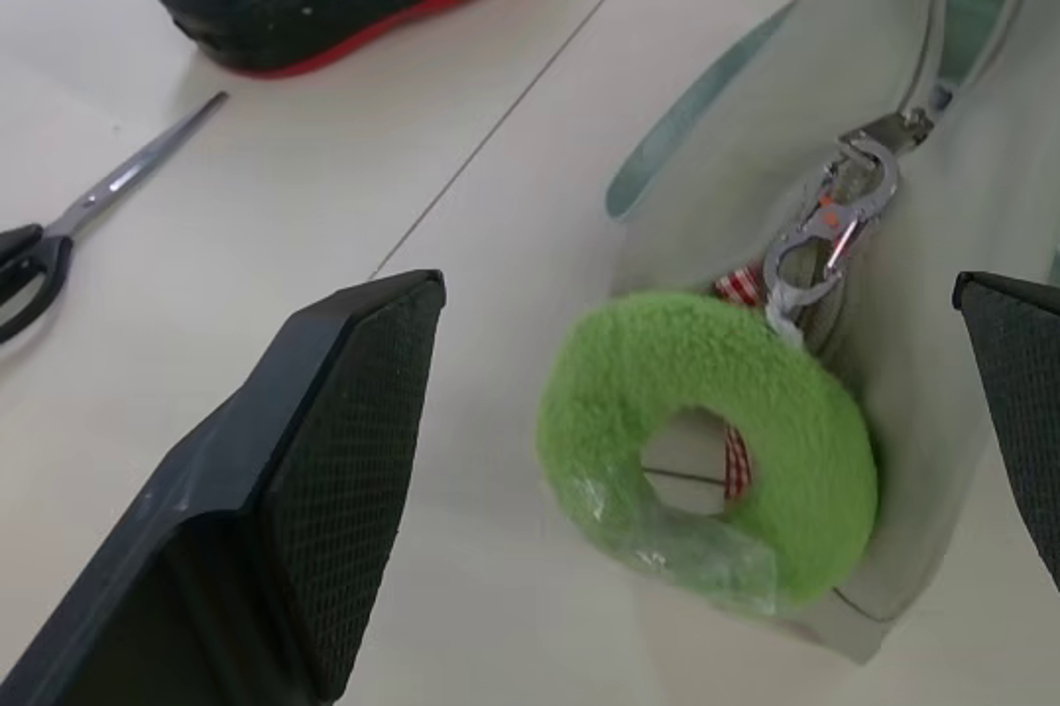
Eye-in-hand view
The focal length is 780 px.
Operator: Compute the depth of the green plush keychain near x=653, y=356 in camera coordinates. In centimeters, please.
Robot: Approx. 13.8 cm
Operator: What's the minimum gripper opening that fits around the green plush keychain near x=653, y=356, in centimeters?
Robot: Approx. 6.5 cm
